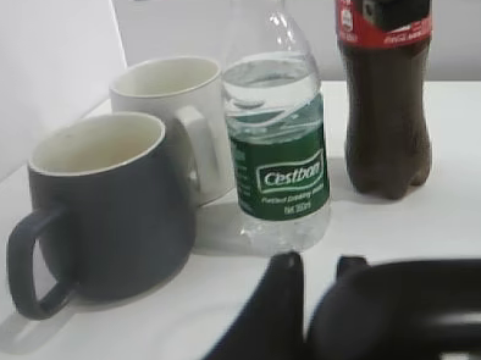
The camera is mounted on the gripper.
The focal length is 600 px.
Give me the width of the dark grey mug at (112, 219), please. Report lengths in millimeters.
98 mm.
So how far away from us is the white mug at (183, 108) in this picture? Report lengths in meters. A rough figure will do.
0.40 m.
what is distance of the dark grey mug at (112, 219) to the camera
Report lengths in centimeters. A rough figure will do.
32 cm.
